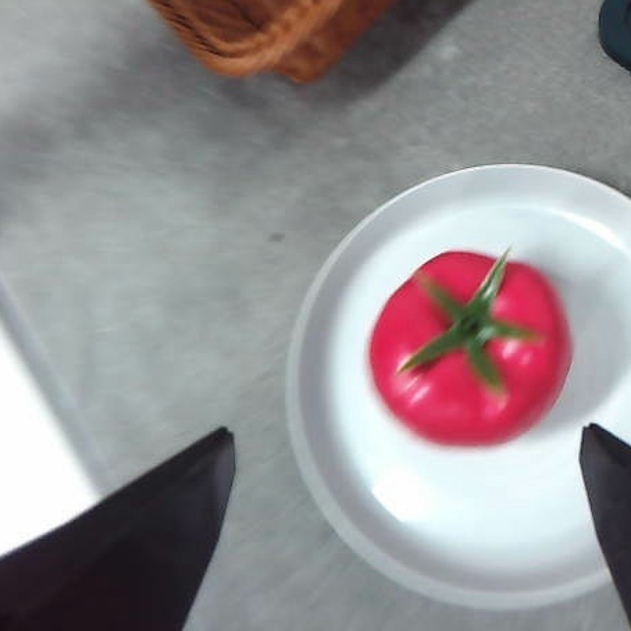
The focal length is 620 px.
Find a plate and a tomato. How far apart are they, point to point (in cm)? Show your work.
Plate: pixel (481, 527), depth: about 26.7 cm
Tomato: pixel (471, 345), depth: about 23.4 cm
Gap in the image plane: about 8.0 cm
Depth gap = 26.7 - 23.4 = 3.3 cm
Straight-line distance = sqrt(gap in the image plane^2 + depth gap^2) = sqrt(8.0^2 + 3.3^2) = 8.7 cm
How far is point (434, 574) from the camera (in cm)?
25.8
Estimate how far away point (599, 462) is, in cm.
11.0
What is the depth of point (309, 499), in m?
0.296
